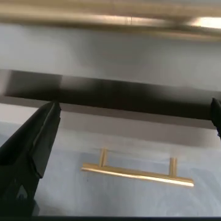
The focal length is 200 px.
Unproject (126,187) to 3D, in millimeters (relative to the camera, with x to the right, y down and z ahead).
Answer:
(55, 258, 668)

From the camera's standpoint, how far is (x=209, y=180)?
0.640m

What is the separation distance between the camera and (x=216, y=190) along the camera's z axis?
631 mm

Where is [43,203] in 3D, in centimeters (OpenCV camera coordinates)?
(-22.3, 31.6, 68.6)

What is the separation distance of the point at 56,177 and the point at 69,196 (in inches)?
3.04

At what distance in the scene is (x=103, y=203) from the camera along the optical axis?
2.186ft

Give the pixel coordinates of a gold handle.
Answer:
[137,175]

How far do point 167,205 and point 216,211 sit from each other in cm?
15.3

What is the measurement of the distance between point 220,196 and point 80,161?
0.480 meters

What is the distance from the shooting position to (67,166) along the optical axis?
27.96 inches

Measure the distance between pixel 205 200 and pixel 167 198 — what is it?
0.406ft

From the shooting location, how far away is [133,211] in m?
0.651

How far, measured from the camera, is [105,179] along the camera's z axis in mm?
681

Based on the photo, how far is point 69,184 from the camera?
69.4cm

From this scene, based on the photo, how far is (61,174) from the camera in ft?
2.314
